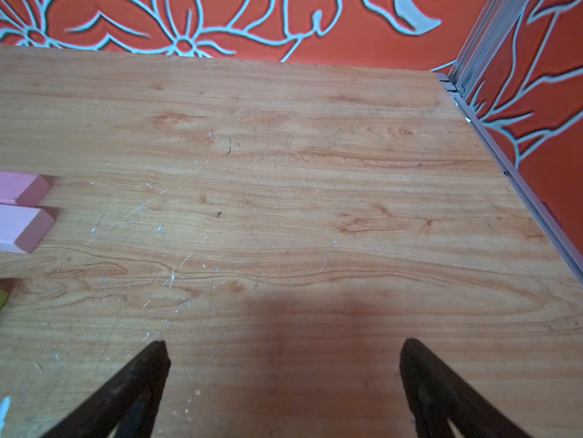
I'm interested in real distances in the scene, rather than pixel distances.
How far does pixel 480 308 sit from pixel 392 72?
362mm

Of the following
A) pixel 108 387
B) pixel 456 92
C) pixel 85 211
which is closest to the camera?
pixel 108 387

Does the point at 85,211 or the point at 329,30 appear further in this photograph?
the point at 329,30

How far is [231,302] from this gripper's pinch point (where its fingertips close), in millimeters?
82

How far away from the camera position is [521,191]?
10.70 inches

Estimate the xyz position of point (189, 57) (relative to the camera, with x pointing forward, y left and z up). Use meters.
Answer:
(0.389, 0.166, 0.243)

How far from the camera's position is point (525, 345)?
0.166 metres

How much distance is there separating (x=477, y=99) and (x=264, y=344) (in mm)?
421

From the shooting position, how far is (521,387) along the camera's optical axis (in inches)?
5.96

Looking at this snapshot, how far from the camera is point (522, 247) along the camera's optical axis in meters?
0.214

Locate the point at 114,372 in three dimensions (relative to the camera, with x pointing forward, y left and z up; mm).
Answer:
(141, 103, -83)

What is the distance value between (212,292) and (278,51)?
40.6 cm

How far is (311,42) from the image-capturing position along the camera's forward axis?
41.4 cm

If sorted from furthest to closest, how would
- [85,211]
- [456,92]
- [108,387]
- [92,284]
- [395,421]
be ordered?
[456,92] → [85,211] → [92,284] → [395,421] → [108,387]

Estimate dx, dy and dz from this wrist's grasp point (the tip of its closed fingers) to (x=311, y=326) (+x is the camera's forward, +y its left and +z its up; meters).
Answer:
(0.066, -0.015, -0.016)

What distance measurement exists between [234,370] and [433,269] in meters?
0.158

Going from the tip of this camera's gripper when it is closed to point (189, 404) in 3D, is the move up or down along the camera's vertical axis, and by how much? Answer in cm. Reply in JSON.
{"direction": "down", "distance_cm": 4.6}

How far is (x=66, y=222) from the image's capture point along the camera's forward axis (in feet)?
0.641

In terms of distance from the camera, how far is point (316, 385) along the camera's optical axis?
5.69 inches

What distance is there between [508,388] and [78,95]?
489mm

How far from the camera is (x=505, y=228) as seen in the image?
224 mm

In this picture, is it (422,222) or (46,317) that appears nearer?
(46,317)

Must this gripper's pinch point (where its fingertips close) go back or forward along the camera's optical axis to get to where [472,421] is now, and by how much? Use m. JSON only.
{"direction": "back", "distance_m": 0.032}

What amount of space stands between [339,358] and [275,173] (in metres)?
0.155

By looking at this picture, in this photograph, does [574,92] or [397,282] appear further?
[574,92]

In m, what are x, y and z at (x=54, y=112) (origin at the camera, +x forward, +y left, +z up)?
(0.278, 0.278, 0.115)

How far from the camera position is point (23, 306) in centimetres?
15.8
